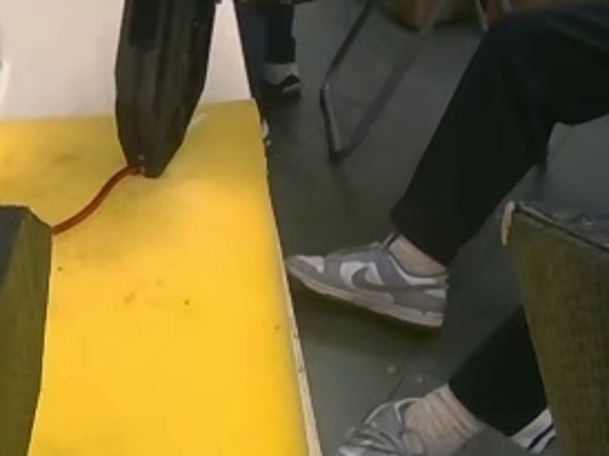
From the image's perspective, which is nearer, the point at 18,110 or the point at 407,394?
the point at 18,110

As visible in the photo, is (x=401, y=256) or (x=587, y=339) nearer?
(x=587, y=339)

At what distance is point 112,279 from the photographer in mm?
279

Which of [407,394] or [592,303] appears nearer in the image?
[592,303]

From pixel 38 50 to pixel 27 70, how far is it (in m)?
0.026

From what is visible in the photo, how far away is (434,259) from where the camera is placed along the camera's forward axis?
1320 mm

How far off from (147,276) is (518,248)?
19.5 centimetres

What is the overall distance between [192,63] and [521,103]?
918 mm

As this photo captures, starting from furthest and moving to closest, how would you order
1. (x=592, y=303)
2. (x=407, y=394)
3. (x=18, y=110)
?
(x=407, y=394)
(x=18, y=110)
(x=592, y=303)

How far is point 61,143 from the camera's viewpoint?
0.351 meters

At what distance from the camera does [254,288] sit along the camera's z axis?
0.912 ft

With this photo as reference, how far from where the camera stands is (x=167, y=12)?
286mm

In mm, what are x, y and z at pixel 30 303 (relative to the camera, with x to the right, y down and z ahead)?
(-26, 7, 82)

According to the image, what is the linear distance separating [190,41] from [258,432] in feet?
0.451

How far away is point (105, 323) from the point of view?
0.861 ft

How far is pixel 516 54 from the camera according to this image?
1.144m

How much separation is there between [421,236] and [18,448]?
1.246 meters

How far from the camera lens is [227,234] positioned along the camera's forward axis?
299 millimetres

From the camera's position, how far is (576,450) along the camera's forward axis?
87mm

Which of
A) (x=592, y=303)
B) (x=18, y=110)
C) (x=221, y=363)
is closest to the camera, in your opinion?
(x=592, y=303)

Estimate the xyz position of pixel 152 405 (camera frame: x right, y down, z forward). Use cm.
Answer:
(-4.1, 4.8, 23.6)

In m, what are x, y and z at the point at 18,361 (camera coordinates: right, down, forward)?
(-0.025, 0.012, 0.075)
